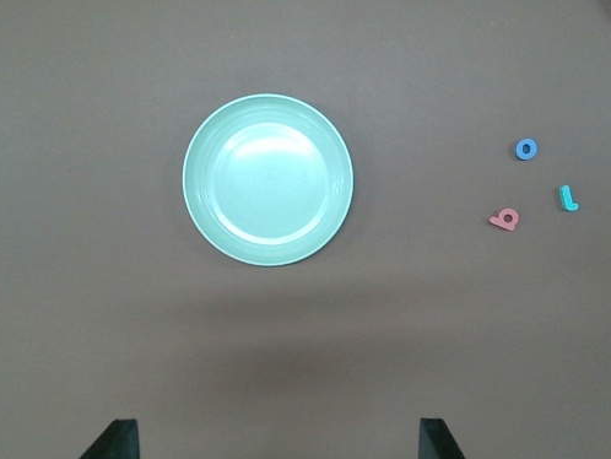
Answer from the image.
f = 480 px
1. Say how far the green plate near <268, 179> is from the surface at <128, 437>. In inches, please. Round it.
I'd say 18 in.
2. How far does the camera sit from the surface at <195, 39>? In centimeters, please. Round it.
57 cm, roughly.
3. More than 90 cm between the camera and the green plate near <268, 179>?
No.
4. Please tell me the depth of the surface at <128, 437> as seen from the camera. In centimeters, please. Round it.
Depth: 14 cm.
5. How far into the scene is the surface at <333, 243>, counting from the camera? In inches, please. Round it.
23 in.
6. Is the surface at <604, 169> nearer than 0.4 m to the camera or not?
No.
